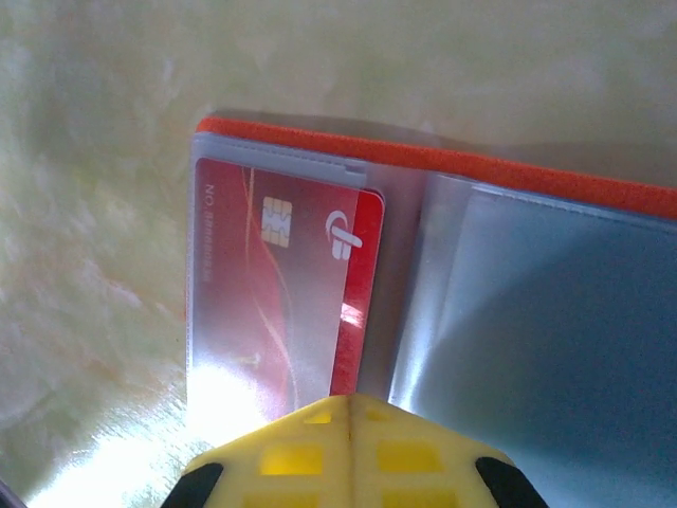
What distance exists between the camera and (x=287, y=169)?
100mm

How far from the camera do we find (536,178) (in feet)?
0.256

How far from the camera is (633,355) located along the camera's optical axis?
0.246 ft

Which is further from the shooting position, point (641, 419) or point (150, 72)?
point (150, 72)

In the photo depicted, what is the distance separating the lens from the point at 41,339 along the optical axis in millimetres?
197

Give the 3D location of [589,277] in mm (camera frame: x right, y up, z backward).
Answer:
(46, -4, -75)

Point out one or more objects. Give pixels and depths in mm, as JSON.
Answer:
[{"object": "red card", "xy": [280, 287], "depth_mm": 110}, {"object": "open card holder", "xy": [444, 163], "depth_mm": 86}]

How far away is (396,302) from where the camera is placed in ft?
0.316

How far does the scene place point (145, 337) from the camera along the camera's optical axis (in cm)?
15.5

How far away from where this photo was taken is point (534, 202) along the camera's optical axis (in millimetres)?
77

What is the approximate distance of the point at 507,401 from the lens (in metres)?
0.089

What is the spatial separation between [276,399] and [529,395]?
70 millimetres

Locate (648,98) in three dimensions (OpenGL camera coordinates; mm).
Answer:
(52, 26, -69)

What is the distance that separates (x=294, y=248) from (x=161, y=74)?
0.069 m

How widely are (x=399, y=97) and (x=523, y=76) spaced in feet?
0.082

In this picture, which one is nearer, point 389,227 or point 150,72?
point 389,227

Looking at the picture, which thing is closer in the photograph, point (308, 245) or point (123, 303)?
point (308, 245)

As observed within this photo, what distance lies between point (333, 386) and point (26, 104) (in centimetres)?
16.0
